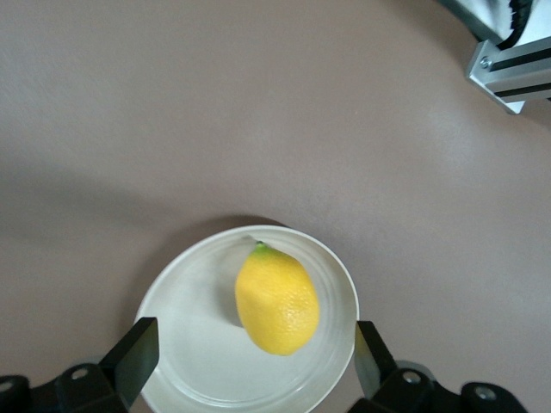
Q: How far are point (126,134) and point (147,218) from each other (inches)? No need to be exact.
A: ~3 in
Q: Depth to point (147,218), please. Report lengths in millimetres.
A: It's roughly 266 mm from the lens.
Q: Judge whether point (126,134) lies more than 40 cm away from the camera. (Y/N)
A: N
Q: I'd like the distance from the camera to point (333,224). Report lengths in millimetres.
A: About 316 mm from the camera.
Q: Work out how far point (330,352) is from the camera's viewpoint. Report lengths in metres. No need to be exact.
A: Point (330,352) sits about 0.32 m away.
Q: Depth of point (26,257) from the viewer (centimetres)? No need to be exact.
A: Close to 24 cm.
